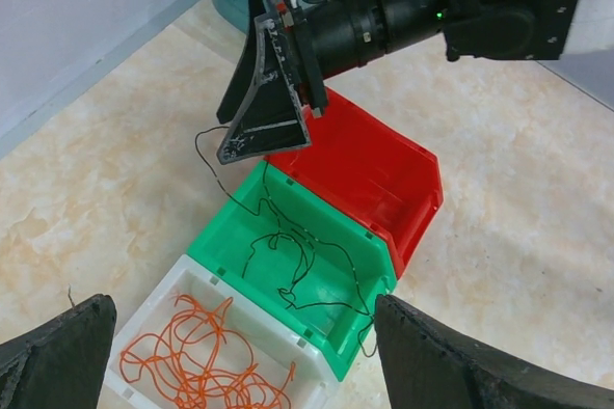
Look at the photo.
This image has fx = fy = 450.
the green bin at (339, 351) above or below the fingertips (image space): Below.
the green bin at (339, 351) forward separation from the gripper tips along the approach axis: 11.0 cm.
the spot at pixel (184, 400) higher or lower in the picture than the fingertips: Lower.
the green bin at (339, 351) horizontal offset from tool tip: Right by 8.7 cm.
